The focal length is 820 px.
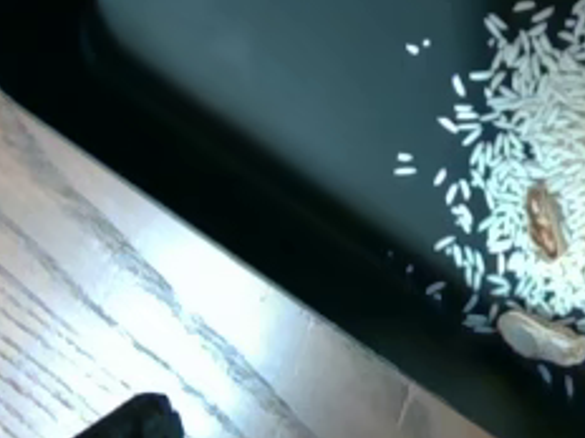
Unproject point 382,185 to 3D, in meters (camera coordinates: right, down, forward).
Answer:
(0.026, -0.010, 0.236)

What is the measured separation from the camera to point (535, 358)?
23.8cm

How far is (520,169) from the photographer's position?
0.228m

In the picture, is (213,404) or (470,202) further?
(213,404)

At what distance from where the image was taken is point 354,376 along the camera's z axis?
0.253 metres

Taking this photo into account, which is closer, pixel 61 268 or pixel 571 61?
pixel 571 61

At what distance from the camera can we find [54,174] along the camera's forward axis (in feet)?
0.830

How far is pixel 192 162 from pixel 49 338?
2.81 inches

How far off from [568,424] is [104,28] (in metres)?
0.175

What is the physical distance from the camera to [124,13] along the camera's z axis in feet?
0.780

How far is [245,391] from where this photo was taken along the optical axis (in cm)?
25.9

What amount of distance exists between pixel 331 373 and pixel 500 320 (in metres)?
0.054

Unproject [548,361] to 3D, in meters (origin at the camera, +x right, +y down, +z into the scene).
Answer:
(0.076, 0.042, 0.238)

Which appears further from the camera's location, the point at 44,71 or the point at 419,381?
the point at 44,71

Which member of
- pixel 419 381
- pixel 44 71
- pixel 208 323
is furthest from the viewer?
pixel 208 323

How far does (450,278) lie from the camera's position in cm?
23.9

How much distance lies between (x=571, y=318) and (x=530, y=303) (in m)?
0.013

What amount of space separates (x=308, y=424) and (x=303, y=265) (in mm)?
62

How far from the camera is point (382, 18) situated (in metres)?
0.227

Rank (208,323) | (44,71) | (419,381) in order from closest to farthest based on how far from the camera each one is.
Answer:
(419,381) → (44,71) → (208,323)

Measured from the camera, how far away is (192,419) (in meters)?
0.263

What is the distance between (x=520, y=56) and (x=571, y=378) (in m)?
0.098

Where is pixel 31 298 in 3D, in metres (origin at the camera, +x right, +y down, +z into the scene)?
(-0.075, 0.023, 0.262)
